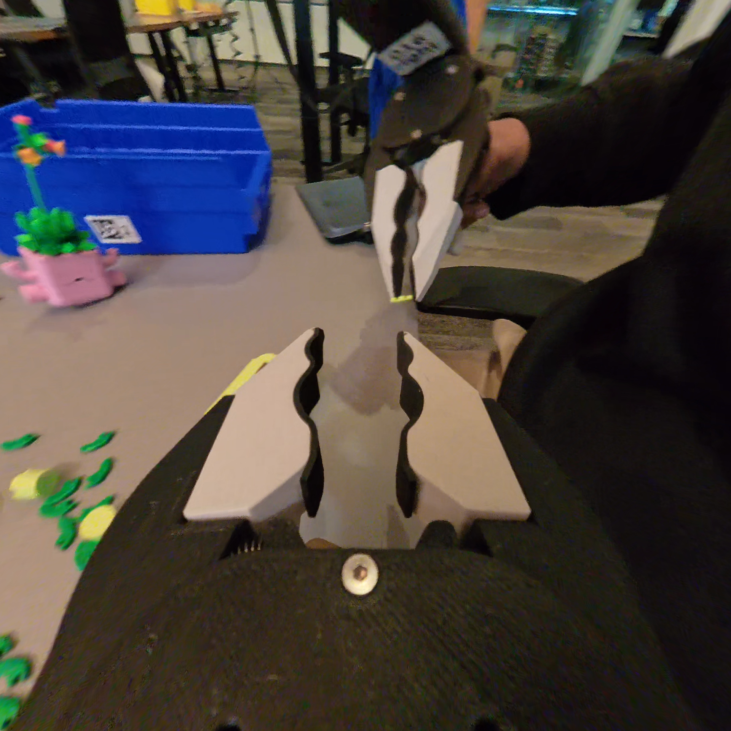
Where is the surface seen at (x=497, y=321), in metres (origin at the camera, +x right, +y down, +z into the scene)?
(0.147, -0.048, 0.341)

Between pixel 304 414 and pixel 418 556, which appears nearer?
pixel 418 556

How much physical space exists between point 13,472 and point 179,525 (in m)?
0.233

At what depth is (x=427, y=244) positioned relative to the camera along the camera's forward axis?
0.663ft

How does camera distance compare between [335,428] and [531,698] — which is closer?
[531,698]

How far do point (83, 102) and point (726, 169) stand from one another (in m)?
0.645

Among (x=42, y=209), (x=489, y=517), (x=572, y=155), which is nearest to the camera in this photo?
(x=489, y=517)

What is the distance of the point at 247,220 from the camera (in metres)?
0.333

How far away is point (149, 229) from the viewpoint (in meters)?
0.334

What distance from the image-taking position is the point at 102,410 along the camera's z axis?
0.226 meters

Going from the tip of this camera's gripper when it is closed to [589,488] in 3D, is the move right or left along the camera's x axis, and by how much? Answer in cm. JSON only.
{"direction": "right", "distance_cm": 11.5}

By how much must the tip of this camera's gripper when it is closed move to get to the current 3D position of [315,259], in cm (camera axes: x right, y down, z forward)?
(-6.0, -11.3, 21.6)

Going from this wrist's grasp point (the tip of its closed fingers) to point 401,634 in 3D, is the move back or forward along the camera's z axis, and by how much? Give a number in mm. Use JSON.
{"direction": "back", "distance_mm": 109}

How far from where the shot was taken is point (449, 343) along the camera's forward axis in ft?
3.132

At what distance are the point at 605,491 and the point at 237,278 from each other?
0.356 meters

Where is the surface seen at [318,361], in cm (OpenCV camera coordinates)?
(-1.8, -0.2, 11.8)

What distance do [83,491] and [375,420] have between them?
190mm

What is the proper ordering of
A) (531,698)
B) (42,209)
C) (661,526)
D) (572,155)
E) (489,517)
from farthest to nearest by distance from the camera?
(572,155)
(42,209)
(661,526)
(489,517)
(531,698)

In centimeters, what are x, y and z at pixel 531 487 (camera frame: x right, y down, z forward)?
(3.7, 2.7, 6.8)

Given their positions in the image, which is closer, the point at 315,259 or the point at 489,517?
the point at 489,517

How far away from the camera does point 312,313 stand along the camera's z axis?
306mm

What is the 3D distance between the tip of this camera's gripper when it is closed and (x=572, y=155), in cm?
29.8

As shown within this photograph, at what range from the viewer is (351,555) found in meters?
0.053

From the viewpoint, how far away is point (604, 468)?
0.517ft

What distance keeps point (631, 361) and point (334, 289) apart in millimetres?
255

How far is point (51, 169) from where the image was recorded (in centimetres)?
27.8

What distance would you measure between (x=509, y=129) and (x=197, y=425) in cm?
31.7
